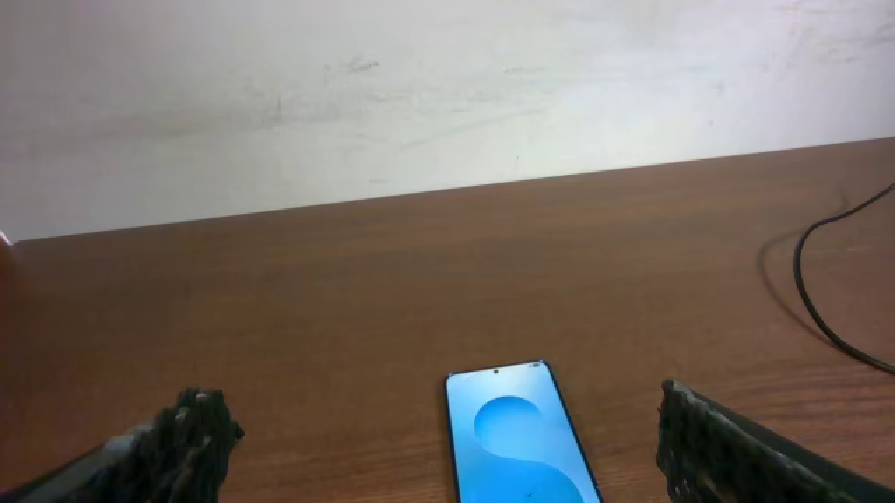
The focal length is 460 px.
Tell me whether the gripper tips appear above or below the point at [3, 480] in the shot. Above.
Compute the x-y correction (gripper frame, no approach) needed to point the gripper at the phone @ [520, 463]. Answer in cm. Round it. Right 4 cm, down 15 cm.
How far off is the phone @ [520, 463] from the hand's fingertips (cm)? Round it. Roughly 19 cm.
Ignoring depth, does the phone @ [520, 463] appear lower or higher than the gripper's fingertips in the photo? Lower.
